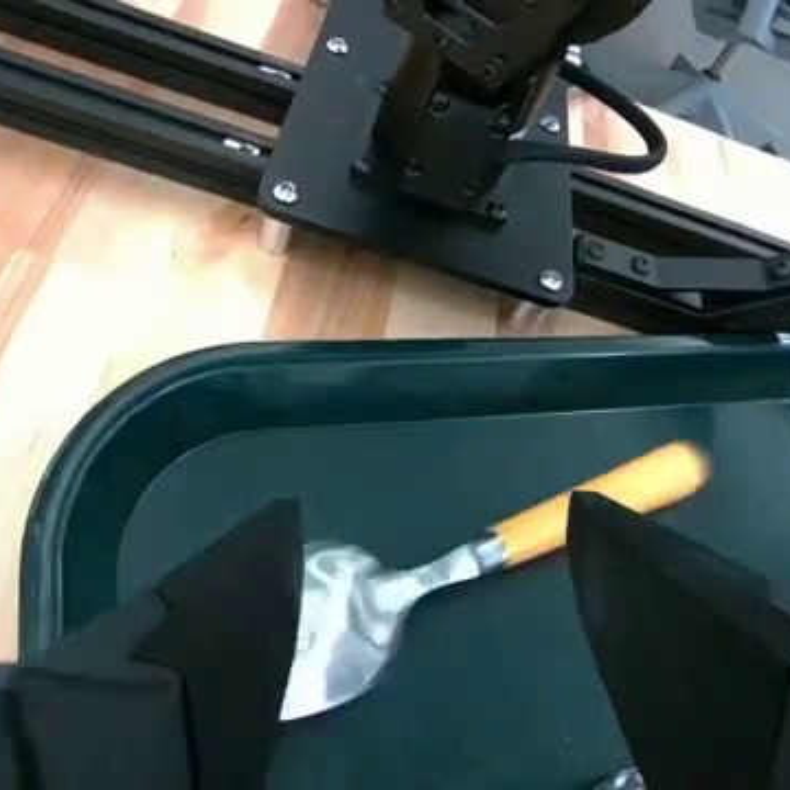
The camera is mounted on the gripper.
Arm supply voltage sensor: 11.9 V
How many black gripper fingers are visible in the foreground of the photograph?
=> Two black gripper fingers are visible in the foreground.
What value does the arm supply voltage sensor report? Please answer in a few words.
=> It reports 11.9 V.
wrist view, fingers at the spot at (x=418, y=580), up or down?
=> Down.
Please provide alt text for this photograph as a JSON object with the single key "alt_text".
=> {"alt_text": "A metal utensil with a wooden handle lies in a dark green tray on a wooden surface, beside black robotic equipment."}
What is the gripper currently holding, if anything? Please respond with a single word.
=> Nothing
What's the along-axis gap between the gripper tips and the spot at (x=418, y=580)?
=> 8.8 centimetres.
